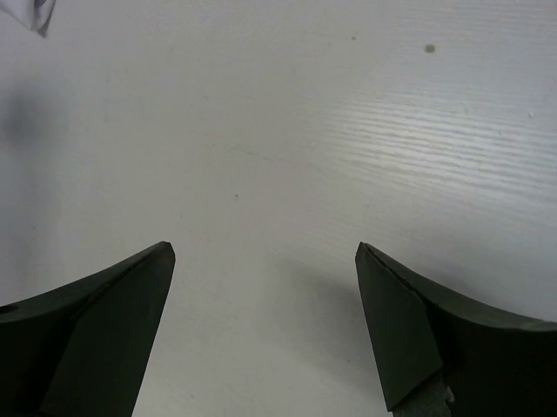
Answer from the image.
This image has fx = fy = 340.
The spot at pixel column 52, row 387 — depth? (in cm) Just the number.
7.1
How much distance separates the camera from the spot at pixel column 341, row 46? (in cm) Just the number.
25.7
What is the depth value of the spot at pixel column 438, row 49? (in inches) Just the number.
8.9
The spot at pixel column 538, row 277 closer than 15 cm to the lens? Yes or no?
No.
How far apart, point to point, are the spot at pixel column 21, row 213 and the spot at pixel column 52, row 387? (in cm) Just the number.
53.5
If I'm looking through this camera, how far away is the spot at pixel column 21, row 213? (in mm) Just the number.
492
